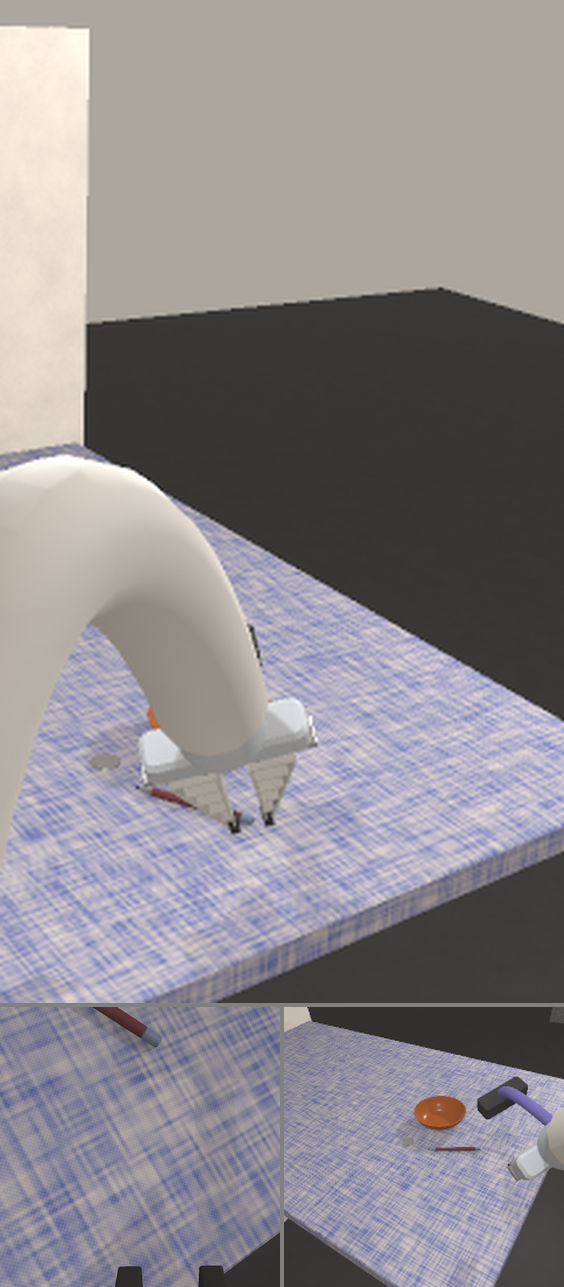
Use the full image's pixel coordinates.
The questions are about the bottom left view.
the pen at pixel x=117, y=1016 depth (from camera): 0.20 m.
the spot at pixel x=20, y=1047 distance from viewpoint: 0.19 m.
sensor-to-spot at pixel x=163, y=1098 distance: 0.20 m.
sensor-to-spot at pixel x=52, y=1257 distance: 0.18 m.
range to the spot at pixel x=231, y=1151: 0.20 m.
